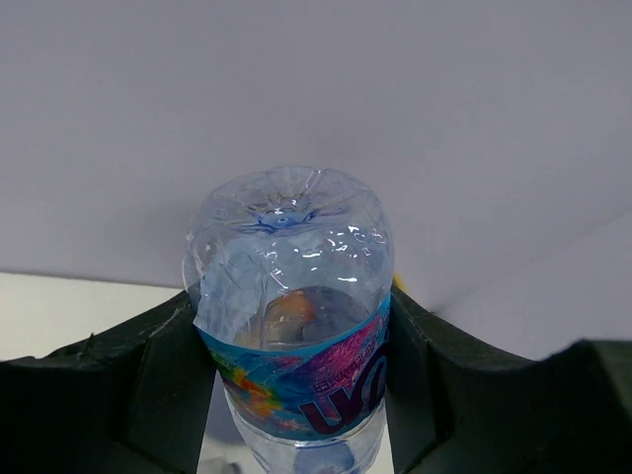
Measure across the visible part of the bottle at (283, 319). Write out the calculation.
True size ≈ 5.4 cm
Edge pixels: (195, 319), (387, 319)
Size in pixels = 387 - 195 = 192 px
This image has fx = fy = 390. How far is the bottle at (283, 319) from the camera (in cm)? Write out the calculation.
Distance from the camera = focal length · true size / size in pixels = 390 · 5.4 / 192 = 11.0 cm
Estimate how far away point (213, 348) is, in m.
0.11
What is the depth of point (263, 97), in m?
0.35
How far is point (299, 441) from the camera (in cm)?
12.4
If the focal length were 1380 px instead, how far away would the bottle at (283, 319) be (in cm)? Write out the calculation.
Distance from the camera = focal length · true size / size in pixels = 1380 · 5.4 / 192 = 38.8 cm
